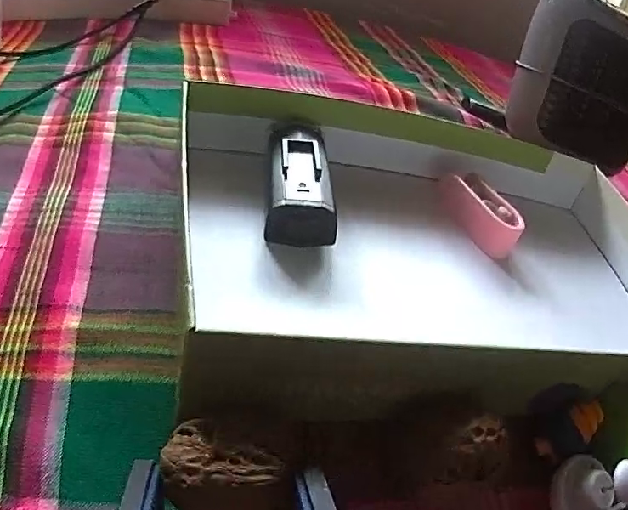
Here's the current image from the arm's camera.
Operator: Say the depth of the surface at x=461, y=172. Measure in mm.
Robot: roughly 273 mm
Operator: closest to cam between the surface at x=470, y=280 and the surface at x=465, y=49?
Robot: the surface at x=470, y=280
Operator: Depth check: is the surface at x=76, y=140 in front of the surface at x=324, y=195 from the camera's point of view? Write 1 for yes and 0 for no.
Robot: 0
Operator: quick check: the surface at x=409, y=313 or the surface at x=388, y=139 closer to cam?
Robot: the surface at x=409, y=313
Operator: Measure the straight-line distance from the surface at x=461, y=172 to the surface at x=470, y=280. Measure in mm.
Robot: roughly 79 mm
